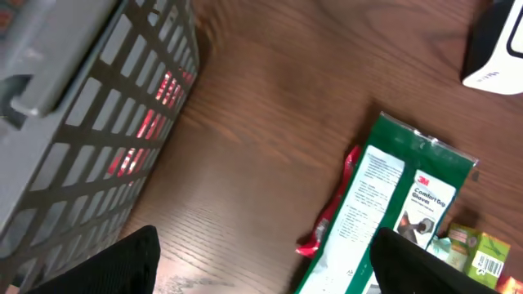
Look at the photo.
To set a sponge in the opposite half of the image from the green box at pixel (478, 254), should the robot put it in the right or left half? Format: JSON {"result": "left"}
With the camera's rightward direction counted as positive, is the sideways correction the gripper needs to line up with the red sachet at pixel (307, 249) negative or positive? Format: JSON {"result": "positive"}
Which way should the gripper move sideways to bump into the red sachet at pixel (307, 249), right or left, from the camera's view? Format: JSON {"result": "right"}
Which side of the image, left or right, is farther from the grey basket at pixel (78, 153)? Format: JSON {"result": "right"}
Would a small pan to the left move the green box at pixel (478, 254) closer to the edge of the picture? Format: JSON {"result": "yes"}
